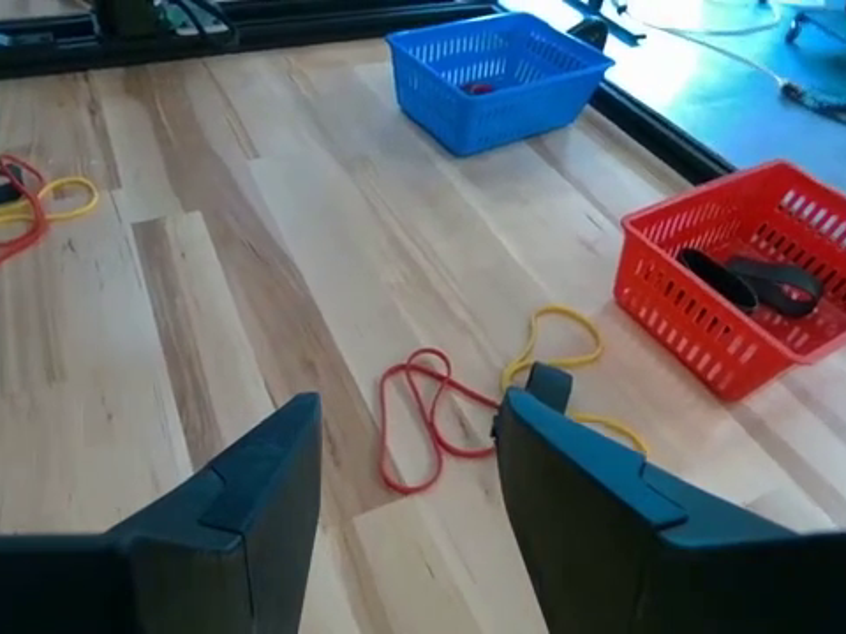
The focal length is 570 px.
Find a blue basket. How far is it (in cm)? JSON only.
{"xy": [501, 53], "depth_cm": 51.8}
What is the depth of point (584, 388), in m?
0.304
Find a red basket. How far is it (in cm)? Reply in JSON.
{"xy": [764, 213], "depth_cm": 37.5}
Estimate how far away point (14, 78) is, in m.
0.477
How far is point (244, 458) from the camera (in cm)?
7.4
